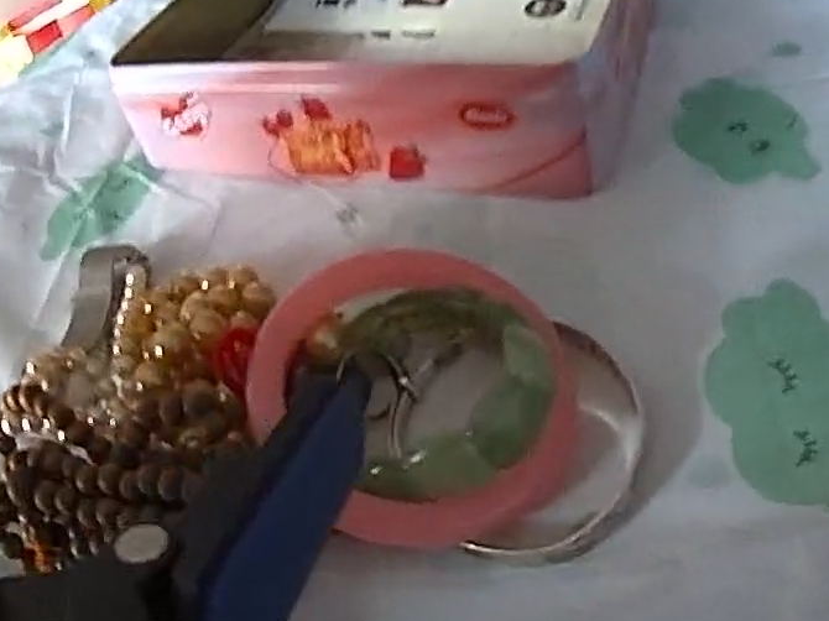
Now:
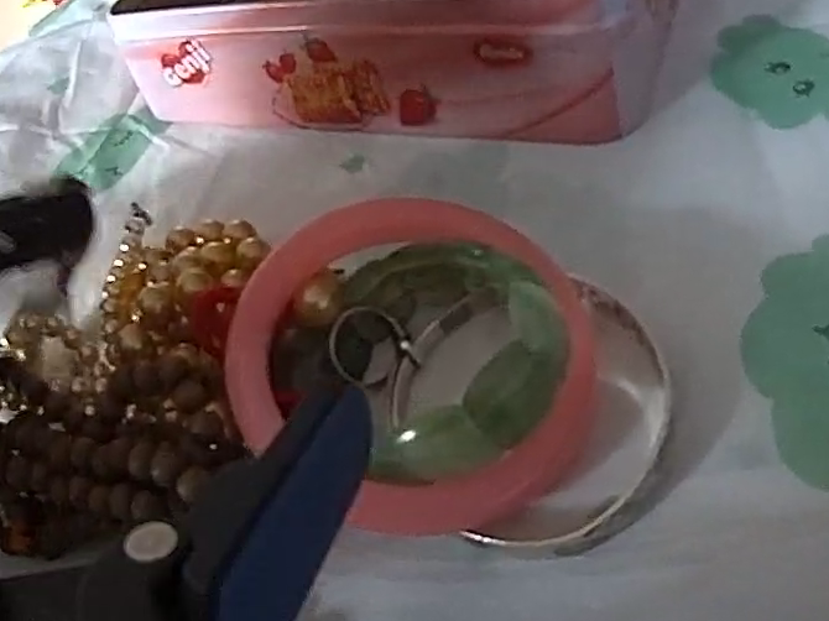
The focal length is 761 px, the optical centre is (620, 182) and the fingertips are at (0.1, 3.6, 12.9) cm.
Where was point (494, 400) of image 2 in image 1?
[491, 427]
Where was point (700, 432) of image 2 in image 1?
[669, 454]
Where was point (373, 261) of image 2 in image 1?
[374, 305]
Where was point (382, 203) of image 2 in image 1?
[380, 253]
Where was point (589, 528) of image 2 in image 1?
[574, 538]
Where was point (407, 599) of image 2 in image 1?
[417, 604]
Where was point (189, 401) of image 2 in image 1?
[212, 431]
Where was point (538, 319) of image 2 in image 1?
[530, 357]
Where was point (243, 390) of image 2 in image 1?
[262, 421]
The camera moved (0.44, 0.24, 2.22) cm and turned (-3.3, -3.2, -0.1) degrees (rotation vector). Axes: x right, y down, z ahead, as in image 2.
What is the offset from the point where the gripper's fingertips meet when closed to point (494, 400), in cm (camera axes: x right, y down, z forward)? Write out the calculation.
In image 1: (491, 427)
Lens distortion: small
With the camera's turn undone = (491, 427) rotated by (3.3, 3.2, 0.1) degrees = (536, 378)
Disparity in x = 536 − 494 = 42 px
Pixels from centre = 536 − 620 = -84 px
Depth = (focal length × move right − pixels from centre × move ahead) / disparity = (761 × 0.44 − (-84) × 2.22) / 42 = (334.84 − (-186.48)) / 42 = 521.32 / 42 = 12.4 cm
Right of the camera ≈ -2.1 cm
Down from the camera ≈ 3.7 cm
From the fingertips = (right, down, depth) − fingertips = (-2.1, 3.7, 12.4) − (0.1, 3.6, 12.9) = (-2.2, 0.1, -0.5) cm
Between the fingers? maybe
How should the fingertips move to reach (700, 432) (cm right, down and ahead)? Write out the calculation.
In image 1: (669, 454)
Lens distortion: too large to triangulate
Estimated depth ≈ 14.9 cm
Right of the camera ≈ 1.6 cm
Down from the camera ≈ 5.1 cm
From the fingertips = (right, down, depth) − fingertips = (1.6, 5.1, 14.9) − (0.1, 3.6, 12.9) = (1.5, 1.5, 2.0) cm
Between the fingers? no
